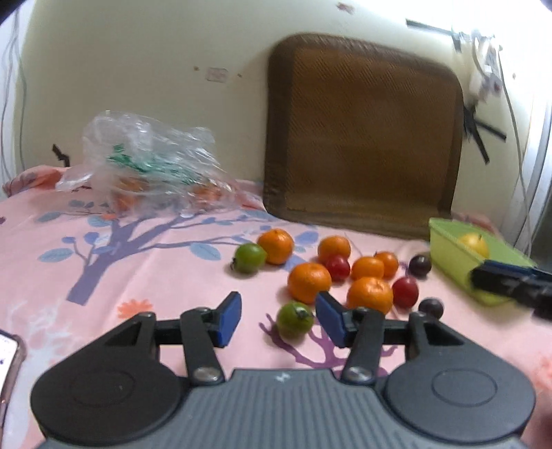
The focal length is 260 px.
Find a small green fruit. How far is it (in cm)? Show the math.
Pixel: (250, 256)
Endpoints: (234, 253), (264, 263)
Size in the image = √((264 − 234)² + (263 − 253)²) = 32 px
Physical size ≈ 2.9 cm
Depth = focal length × physical size / size in the image = 260 × 2.9 / 32 = 23.6 cm
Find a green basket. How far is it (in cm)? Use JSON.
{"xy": [451, 255], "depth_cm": 28.7}
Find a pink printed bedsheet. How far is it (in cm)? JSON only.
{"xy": [79, 270], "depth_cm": 18.9}
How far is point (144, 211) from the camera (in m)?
0.32
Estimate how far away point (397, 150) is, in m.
0.41
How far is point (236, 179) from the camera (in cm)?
44.2
